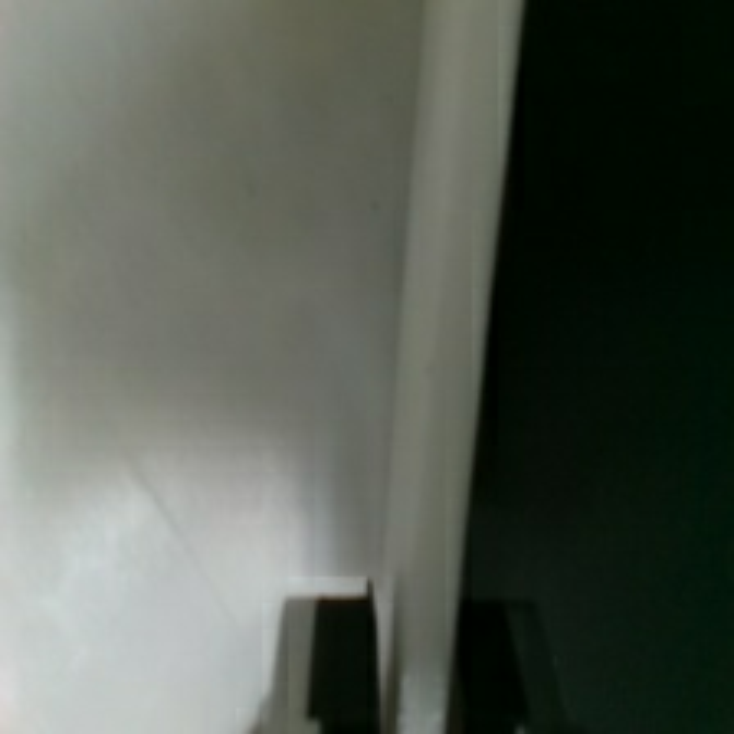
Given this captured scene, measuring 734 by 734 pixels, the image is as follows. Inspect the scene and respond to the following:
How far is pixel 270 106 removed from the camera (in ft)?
0.340

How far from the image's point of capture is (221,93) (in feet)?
0.336

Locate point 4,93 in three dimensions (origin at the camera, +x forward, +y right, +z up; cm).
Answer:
(11.1, -7.9, 3.2)

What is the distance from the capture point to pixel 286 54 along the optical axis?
4.00 inches

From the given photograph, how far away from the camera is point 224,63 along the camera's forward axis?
101 millimetres

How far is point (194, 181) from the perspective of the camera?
0.107 m

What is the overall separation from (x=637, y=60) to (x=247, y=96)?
80 mm

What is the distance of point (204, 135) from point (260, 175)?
0.038 feet

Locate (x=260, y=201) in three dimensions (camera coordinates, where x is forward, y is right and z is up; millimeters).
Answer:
(108, -23, 19)

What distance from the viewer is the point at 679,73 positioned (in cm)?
10.8

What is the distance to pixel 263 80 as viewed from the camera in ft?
0.336

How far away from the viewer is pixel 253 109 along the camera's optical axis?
0.104m

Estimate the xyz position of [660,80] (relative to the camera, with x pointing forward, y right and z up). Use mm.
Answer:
(108, 60, 33)

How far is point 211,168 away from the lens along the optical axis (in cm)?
10.6
